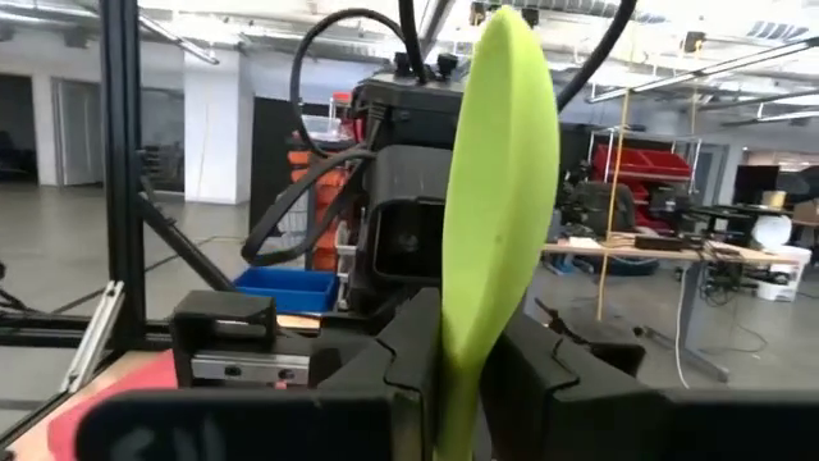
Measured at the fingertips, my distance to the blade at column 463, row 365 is 3.3 cm.
